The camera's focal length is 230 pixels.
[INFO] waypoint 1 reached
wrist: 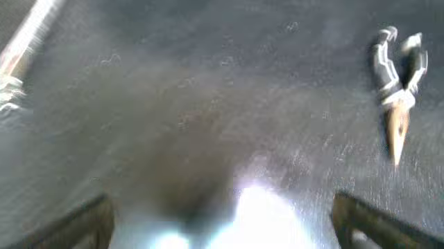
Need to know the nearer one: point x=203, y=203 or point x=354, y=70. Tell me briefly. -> Point x=203, y=203 is nearer.
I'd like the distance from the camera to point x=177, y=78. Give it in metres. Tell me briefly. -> Point x=177, y=78 sits about 0.274 m away.
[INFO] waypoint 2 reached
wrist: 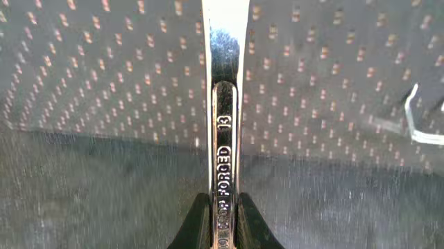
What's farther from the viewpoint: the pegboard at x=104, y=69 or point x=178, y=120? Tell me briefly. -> It's point x=178, y=120.
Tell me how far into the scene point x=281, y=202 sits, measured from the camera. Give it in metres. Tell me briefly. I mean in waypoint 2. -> I'd say 0.247 m.
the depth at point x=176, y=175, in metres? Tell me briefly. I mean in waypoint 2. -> Looks like 0.267 m.
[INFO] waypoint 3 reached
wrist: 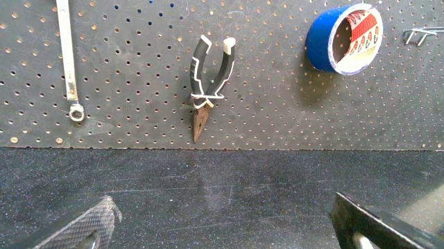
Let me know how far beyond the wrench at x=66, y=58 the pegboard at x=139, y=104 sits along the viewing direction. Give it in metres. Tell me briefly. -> Approximately 0.050 m.
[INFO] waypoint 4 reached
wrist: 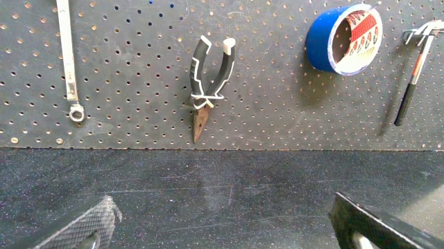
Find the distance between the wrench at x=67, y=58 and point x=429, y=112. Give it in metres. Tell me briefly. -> Estimated: 0.667 m.
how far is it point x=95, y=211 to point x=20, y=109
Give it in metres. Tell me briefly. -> I get 0.299 m.
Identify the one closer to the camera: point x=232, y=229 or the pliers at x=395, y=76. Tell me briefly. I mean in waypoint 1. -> That's point x=232, y=229.
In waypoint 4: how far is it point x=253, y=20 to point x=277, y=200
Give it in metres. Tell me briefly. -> Somewhere around 0.254 m.
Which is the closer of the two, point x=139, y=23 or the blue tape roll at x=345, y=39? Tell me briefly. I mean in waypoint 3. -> point x=139, y=23
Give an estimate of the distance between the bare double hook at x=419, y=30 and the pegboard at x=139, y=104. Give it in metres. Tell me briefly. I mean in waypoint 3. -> That's roughly 0.474 m.
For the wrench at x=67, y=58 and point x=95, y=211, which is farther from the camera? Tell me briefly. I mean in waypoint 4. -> That would be the wrench at x=67, y=58.
